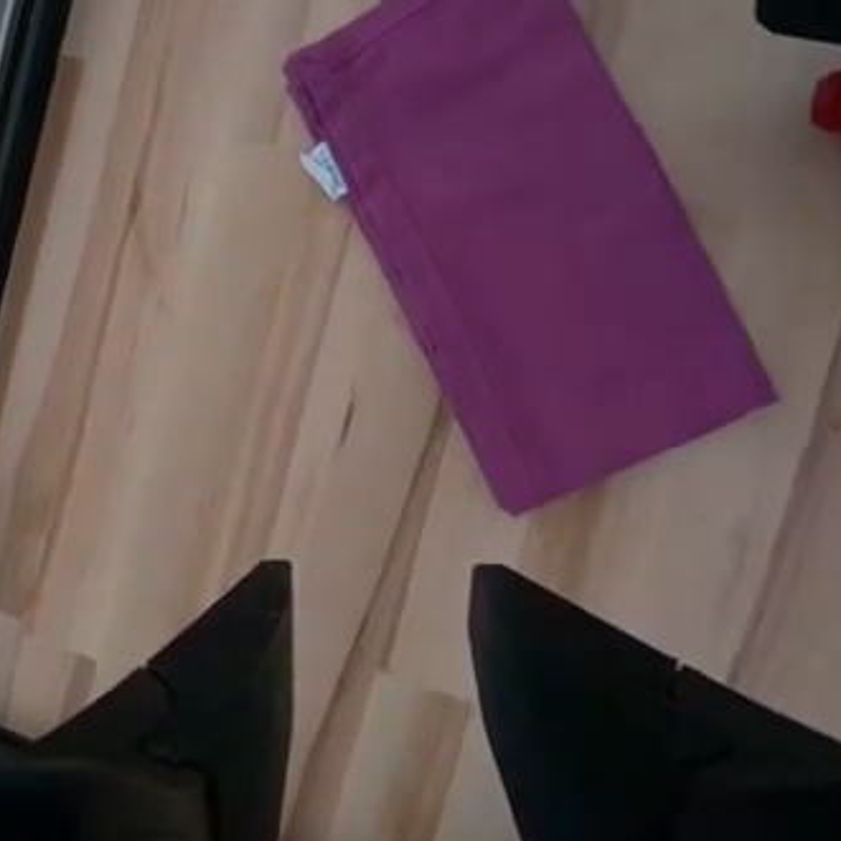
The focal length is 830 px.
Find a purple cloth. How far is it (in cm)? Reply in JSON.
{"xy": [580, 331], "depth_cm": 34.2}
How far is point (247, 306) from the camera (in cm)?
39.6
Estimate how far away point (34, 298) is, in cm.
43.3
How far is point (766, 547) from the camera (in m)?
0.328
